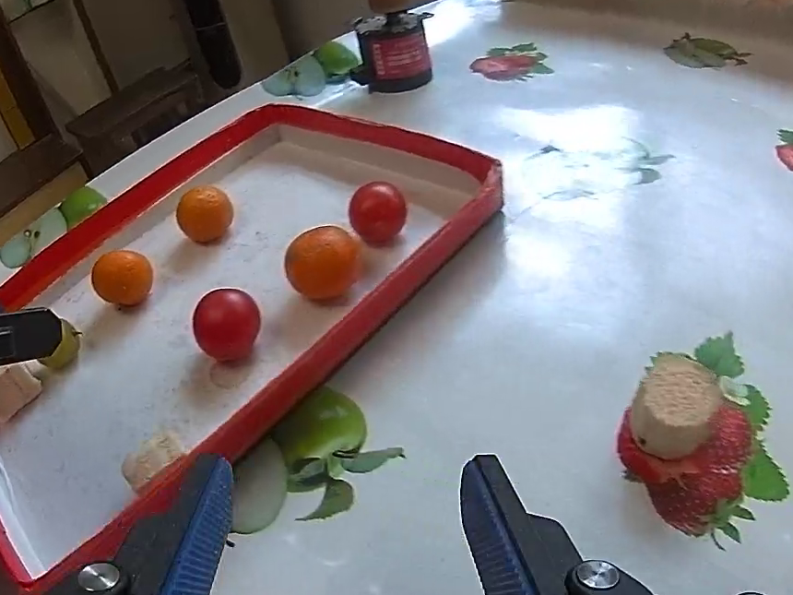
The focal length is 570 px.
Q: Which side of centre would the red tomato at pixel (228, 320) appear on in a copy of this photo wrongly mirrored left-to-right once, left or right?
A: right
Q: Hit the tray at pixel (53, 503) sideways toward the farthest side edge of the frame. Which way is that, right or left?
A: right
